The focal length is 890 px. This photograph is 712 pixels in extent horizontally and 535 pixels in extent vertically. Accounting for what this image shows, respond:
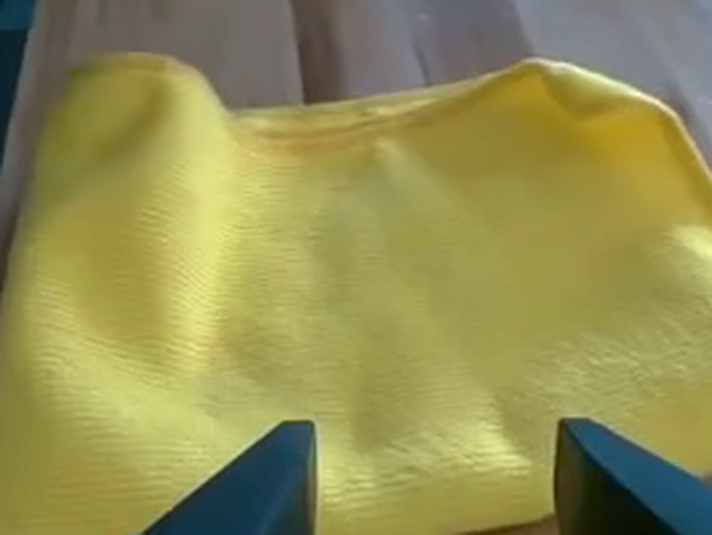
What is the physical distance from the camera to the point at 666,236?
242 mm

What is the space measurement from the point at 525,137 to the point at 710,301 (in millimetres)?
84

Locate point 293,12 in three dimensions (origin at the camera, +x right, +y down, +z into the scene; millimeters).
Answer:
(-25, -103, 360)

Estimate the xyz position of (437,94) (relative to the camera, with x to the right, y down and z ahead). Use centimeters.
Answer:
(2.7, -5.7, 29.5)

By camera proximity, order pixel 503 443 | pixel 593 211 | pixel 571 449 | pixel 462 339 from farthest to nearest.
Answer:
pixel 593 211 → pixel 462 339 → pixel 503 443 → pixel 571 449

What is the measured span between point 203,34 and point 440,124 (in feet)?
0.385

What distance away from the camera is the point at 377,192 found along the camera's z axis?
26.8 centimetres

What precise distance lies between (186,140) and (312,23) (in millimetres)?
114

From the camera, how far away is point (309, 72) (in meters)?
0.329

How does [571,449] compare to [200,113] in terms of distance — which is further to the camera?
[200,113]

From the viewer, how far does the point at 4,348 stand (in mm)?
218

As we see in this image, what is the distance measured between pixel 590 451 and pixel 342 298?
0.148m

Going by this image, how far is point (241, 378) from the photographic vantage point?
0.220 meters

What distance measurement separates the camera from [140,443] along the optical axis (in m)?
0.199

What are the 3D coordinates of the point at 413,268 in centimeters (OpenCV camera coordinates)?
(1.6, 0.1, 24.4)

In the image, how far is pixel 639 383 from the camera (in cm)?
20.7

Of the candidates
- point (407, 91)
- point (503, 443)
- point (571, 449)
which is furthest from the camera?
point (407, 91)

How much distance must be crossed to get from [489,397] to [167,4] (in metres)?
0.238

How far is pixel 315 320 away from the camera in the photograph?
9.13 inches

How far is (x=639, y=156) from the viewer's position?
10.43 inches

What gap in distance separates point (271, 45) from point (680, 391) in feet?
0.690

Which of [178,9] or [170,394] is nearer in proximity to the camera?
[170,394]

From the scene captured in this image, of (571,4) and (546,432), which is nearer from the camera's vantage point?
(546,432)
